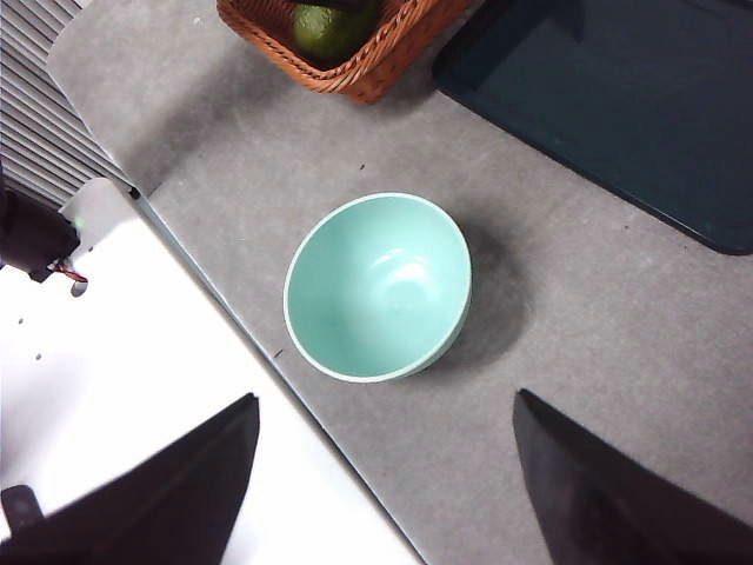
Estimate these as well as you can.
With the gripper as reference, the avocado at x=331, y=26 sits to the left.
The separation between the fingertips and the teal bowl at x=377, y=286 measures 24.5 cm.
The avocado at x=331, y=26 lies ahead of the gripper tips, along the gripper axis, by 36.0 cm.
